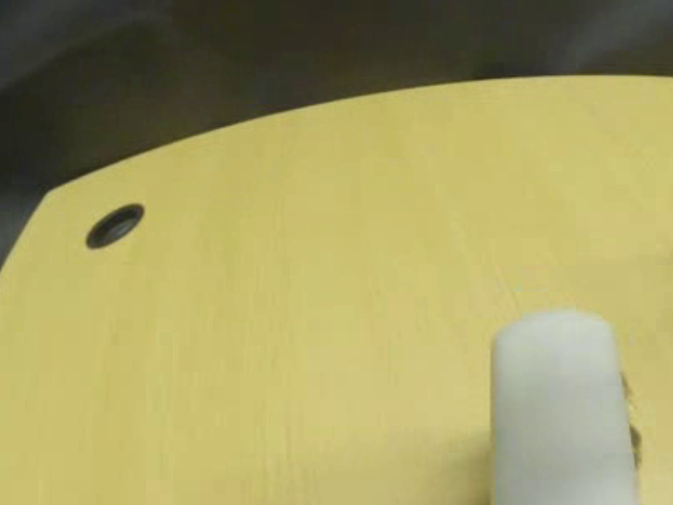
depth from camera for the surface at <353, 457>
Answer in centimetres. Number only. 25.0
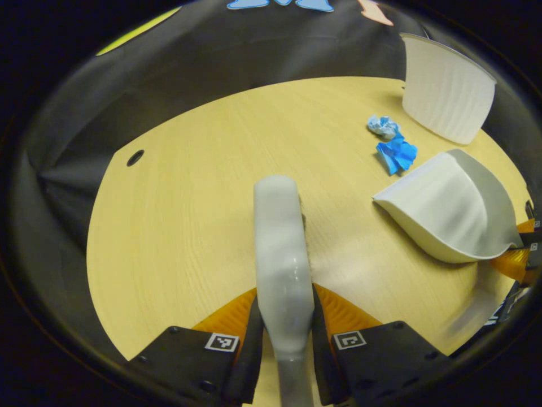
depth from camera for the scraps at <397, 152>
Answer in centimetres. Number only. 19.1
